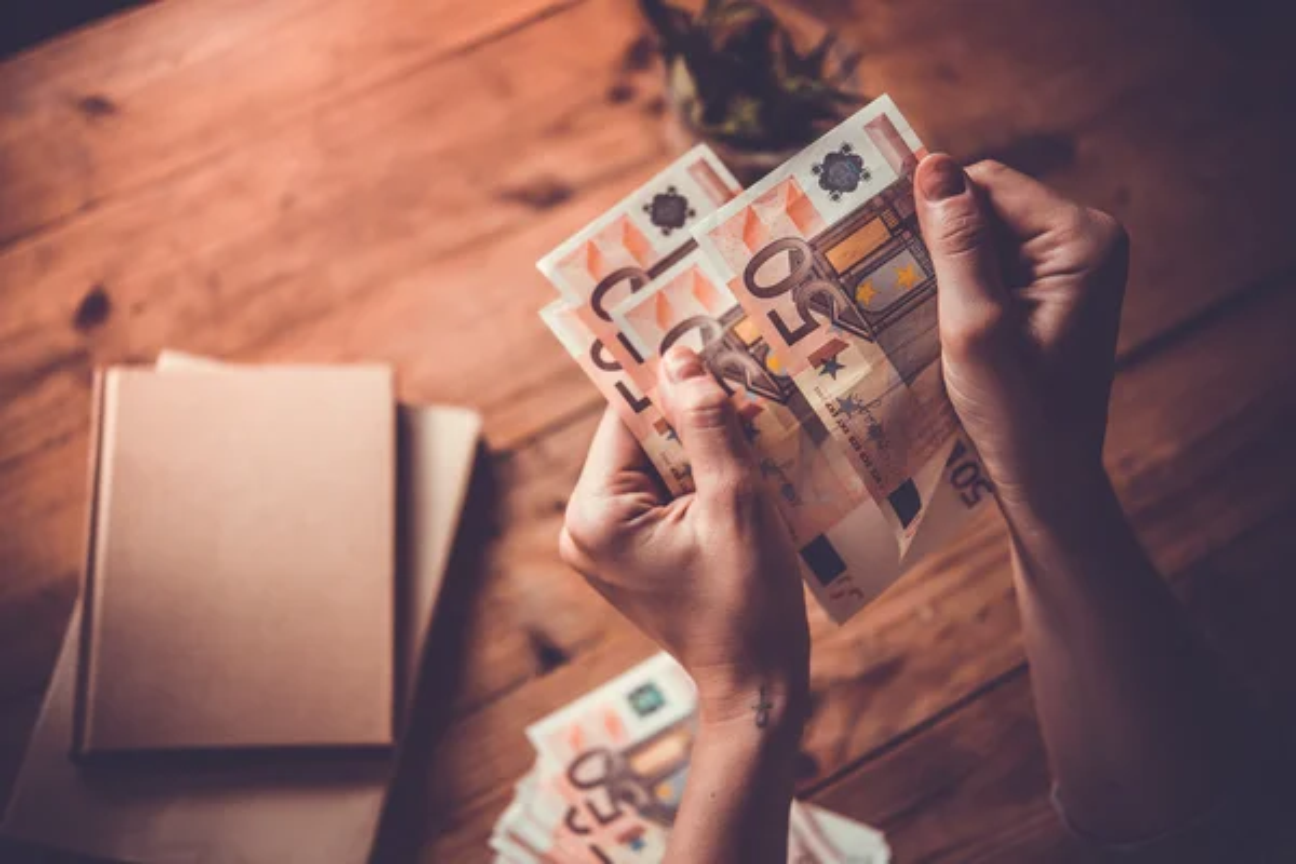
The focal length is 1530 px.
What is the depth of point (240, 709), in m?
0.48
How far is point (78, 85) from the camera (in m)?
0.55
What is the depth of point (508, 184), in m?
0.55
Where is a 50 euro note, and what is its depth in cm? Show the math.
Position in the image: (849, 301)
Opposite edges: (811, 145), (906, 547)
Span in pixels = sqrt((906 - 811)**2 + (547 - 145)**2) = 413 px
Real span ~ 12.0 cm
Depth = focal length * real span / span in pixels = 1530 * 12.0 / 413 = 44.5 cm
